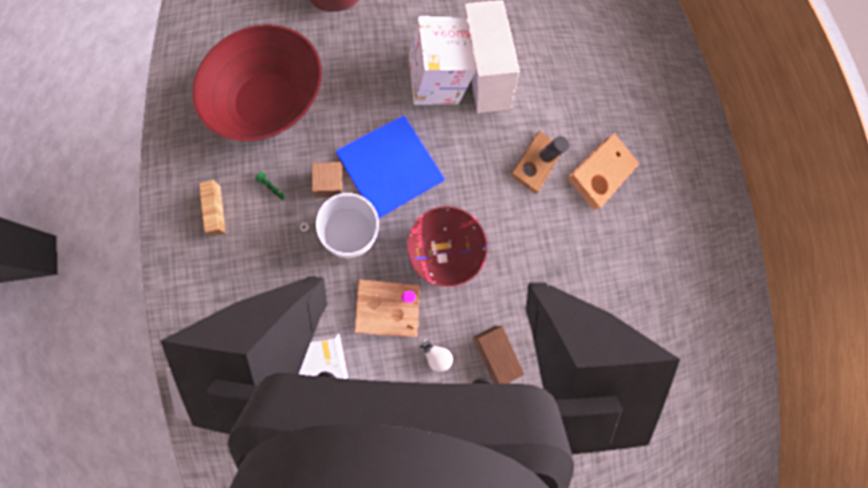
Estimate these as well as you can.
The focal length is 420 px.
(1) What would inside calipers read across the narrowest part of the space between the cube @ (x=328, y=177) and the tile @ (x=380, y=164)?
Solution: 6 millimetres
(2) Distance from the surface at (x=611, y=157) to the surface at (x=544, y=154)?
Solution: 119 millimetres
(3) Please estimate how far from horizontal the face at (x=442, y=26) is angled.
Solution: 0°
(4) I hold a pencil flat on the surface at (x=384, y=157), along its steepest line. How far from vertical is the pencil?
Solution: 90°
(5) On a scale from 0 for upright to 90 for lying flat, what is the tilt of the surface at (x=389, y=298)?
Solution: 90°
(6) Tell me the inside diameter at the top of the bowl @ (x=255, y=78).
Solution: 164 millimetres
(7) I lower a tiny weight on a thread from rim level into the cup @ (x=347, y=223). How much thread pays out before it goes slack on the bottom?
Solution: 57 millimetres
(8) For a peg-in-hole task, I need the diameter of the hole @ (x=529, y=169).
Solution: 23 millimetres
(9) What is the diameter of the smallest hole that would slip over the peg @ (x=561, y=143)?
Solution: 23 millimetres
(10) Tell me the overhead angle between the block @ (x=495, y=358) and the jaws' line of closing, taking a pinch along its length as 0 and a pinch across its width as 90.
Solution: 64°
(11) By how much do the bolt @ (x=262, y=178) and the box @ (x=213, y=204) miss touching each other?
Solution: 51 millimetres
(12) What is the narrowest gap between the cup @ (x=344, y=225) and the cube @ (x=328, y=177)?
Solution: 14 millimetres
